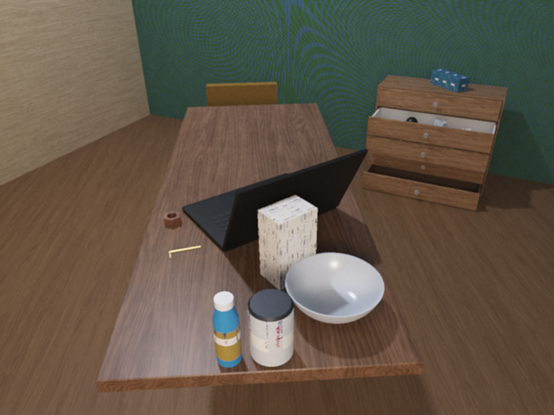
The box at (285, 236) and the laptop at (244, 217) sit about 0.4 feet from each other.
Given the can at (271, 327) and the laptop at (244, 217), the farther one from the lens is the laptop.
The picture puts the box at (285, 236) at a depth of 2.8 feet.
